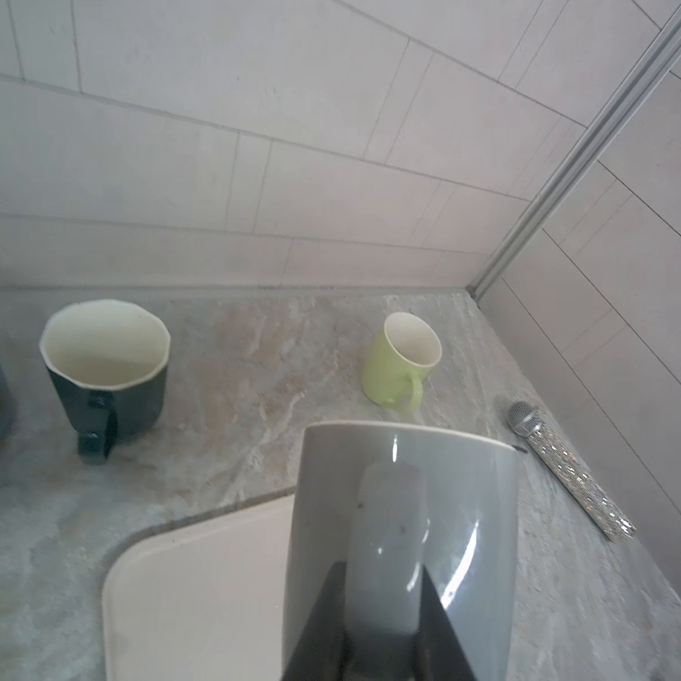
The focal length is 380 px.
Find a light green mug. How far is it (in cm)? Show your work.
Location: (413, 341)
Opposite edges: (382, 404), (421, 319)
Span in pixels = sqrt((421 - 382)^2 + (404 - 319)^2) = 94 px
Physical span ≈ 11.8 cm
Depth = focal length * physical span / span in pixels = 380 * 11.8 / 94 = 47.7 cm
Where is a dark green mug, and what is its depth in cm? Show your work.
Location: (104, 346)
Opposite edges: (89, 301), (139, 434)
Span in pixels = sqrt((139 - 89)^2 + (434 - 301)^2) = 142 px
Physical span ≈ 11.7 cm
Depth = focal length * physical span / span in pixels = 380 * 11.7 / 142 = 31.3 cm
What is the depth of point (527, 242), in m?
0.772
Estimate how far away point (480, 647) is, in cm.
10.5
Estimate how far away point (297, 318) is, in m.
0.562
